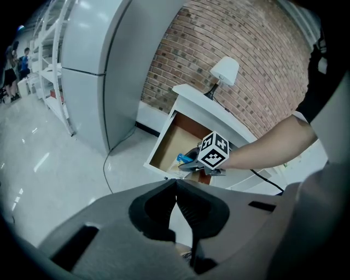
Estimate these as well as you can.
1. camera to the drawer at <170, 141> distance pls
approx. 0.454 metres
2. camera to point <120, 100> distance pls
approx. 0.513 metres
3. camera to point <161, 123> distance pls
approx. 1.033 metres
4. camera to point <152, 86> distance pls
approx. 0.778 metres
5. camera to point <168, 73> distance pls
approx. 0.679 metres
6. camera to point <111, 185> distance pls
approx. 0.533 metres
